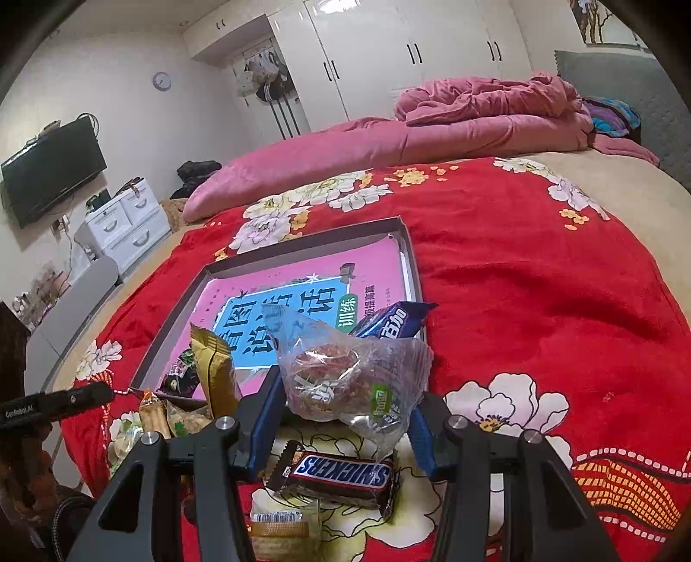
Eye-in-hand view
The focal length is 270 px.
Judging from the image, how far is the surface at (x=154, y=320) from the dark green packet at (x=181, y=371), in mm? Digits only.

197

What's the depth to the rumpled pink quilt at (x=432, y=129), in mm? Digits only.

535

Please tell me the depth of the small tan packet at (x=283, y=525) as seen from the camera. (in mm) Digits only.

104

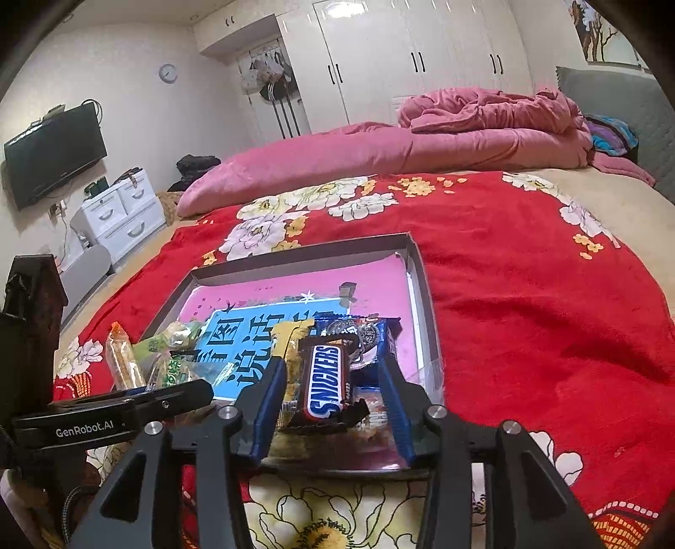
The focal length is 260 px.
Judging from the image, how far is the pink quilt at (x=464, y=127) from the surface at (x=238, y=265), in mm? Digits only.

630

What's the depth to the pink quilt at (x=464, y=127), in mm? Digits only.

499

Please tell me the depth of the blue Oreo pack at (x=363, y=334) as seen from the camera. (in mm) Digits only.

182

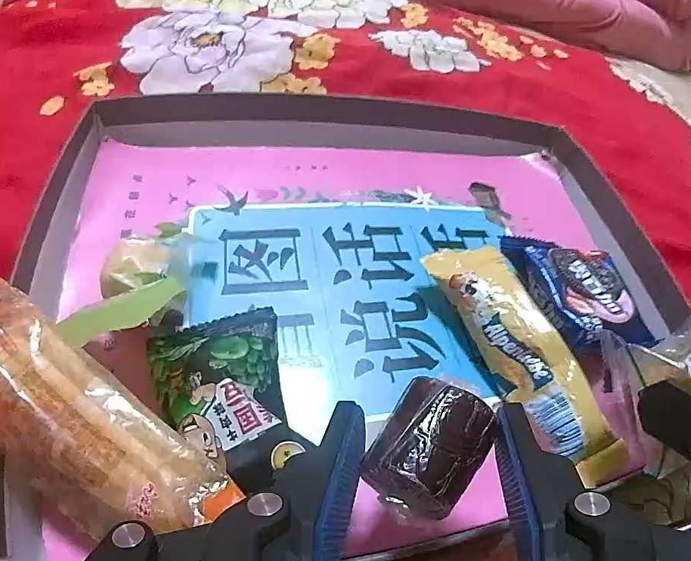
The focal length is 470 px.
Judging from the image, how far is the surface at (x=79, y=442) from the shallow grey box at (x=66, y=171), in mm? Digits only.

149

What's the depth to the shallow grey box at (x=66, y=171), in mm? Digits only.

194

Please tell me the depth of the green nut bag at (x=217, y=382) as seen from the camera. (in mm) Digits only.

142

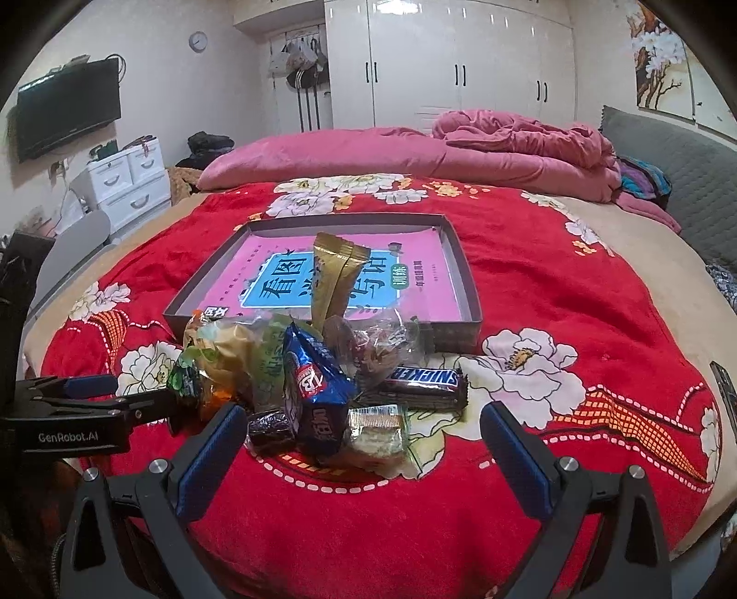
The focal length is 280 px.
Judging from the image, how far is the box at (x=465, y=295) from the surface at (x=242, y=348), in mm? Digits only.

202

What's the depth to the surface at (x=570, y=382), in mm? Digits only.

177

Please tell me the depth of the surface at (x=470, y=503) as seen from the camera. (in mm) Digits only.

130

